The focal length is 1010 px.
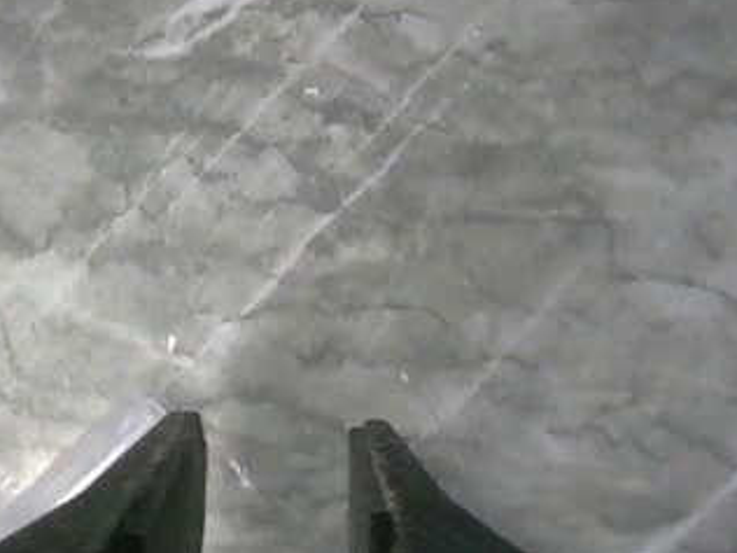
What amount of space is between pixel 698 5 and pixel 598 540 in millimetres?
84

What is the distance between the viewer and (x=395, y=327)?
15.9cm

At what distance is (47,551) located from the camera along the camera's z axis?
9.4 centimetres

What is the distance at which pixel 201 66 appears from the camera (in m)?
0.15

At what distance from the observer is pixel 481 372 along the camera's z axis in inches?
6.31

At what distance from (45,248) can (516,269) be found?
0.07 m

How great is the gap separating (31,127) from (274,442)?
0.06 metres

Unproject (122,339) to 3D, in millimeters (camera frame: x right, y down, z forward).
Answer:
(-40, 10, 160)

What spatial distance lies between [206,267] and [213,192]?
0.039 ft

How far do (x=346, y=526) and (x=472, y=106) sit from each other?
0.228 feet

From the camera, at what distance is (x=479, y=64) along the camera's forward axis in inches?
6.07

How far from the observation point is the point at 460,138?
0.16 m

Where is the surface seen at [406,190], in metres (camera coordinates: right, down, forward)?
(0.006, -0.013, 0.157)

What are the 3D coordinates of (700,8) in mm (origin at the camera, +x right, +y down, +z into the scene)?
(49, -39, 153)

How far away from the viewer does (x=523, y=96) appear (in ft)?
0.51

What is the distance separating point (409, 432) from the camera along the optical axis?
0.531ft

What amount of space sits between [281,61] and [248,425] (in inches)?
2.26

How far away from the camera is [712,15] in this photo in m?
0.15
